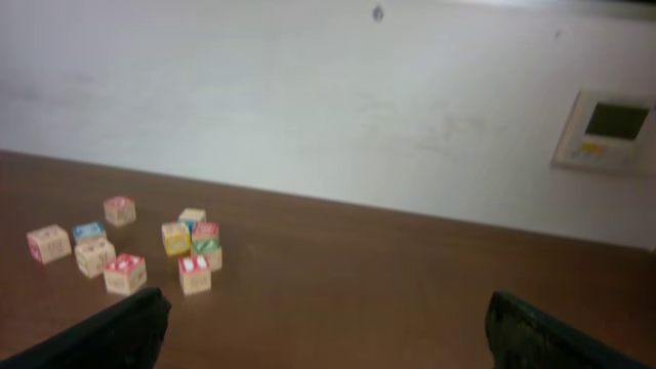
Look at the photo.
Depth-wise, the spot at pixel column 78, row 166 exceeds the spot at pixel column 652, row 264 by 95 mm.
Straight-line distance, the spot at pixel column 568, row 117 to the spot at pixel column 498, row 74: 141 mm.
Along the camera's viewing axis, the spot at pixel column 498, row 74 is 538 mm out.
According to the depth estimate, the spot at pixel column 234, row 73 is 587 mm from the camera.
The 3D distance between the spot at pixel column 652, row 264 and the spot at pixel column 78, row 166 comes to 1078 mm.
